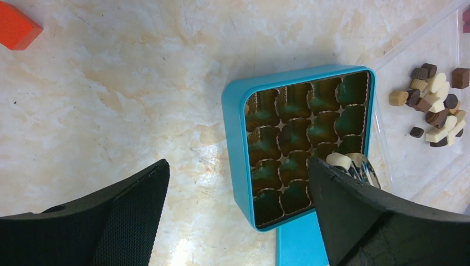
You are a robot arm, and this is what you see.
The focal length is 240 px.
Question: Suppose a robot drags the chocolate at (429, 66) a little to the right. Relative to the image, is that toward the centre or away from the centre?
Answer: away from the centre

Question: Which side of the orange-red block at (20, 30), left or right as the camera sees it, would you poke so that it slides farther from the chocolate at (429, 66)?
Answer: right

